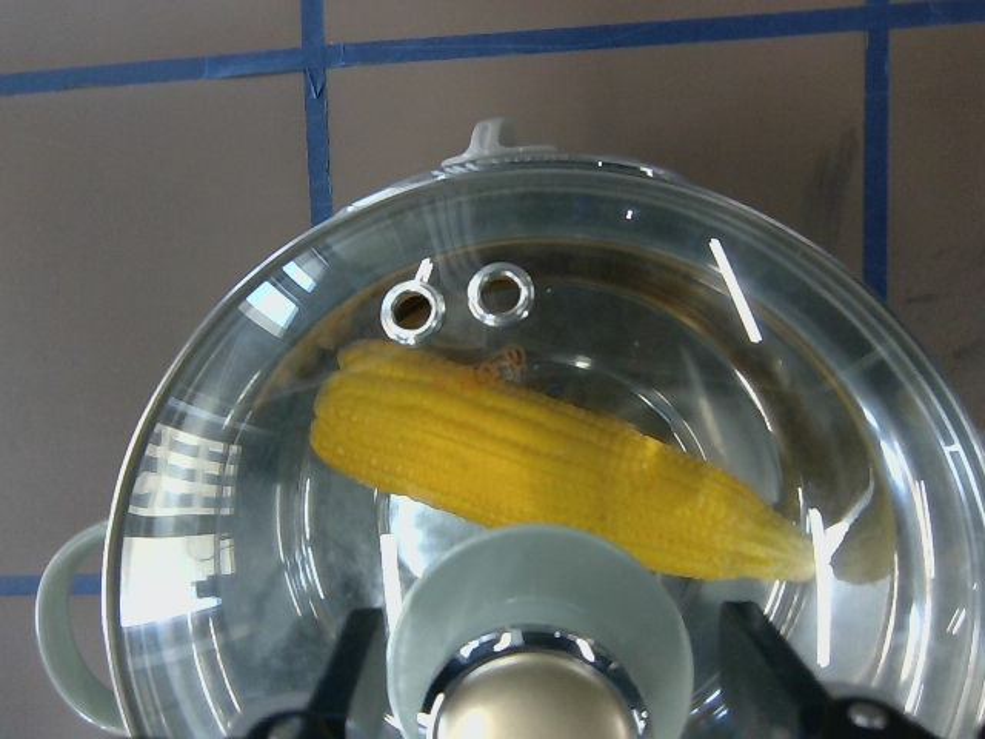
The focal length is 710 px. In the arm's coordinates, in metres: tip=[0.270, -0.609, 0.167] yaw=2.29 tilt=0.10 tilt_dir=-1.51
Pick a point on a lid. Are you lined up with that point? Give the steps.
Lid: at (213, 538)
Going straight down, the gripper lands at: (549, 632)
Offset right in the picture: about -0.105 m
Offset up in the picture: about 0.006 m
Picture right, in the arm's axes = (cos(yaw), sin(yaw)) = (cos(2.29), sin(2.29)) = (-0.659, 0.752)
Picture up, in the arm's axes = (-sin(yaw), cos(yaw)) = (-0.752, -0.659)
Move = offset right * picture right + offset up * picture up = -0.105 * (-0.659, 0.752) + 0.006 * (-0.752, -0.659) = (0.065, -0.083) m
New position = tip + move = (0.270, -0.609) + (0.065, -0.083) = (0.335, -0.692) m
Distance to move = sqrt(0.065^2 + (-0.083)^2) = 0.105 m
Lined up (within 0.02 m)? 0.105 >= 0.02, so no
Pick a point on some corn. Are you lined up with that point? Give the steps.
Corn: at (433, 430)
Going straight down, the gripper lands at: (549, 632)
Offset right in the picture: about -0.037 m
Offset up in the picture: about 0.038 m
Picture right, in the arm's axes = (cos(yaw), sin(yaw)) = (cos(2.29), sin(2.29)) = (-0.659, 0.752)
Picture up, in the arm's axes = (-sin(yaw), cos(yaw)) = (-0.752, -0.659)
Move = offset right * picture right + offset up * picture up = -0.037 * (-0.659, 0.752) + 0.038 * (-0.752, -0.659) = (-0.004, -0.053) m
New position = tip + move = (0.270, -0.609) + (-0.004, -0.053) = (0.266, -0.662) m
Distance to move = sqrt((-0.004)^2 + (-0.053)^2) = 0.053 m
Lined up (within 0.02 m)? 0.053 >= 0.02, so no
